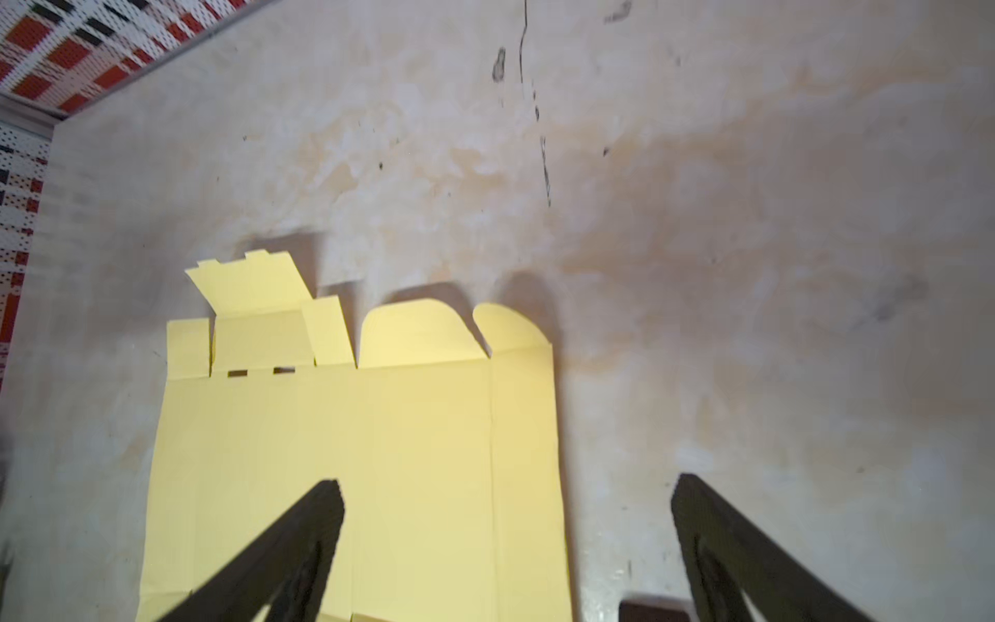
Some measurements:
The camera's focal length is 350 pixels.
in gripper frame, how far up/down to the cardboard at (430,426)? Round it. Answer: down: 7 centimetres
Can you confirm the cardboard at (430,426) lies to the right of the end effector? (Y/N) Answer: N
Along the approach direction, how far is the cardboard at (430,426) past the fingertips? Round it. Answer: about 10 centimetres
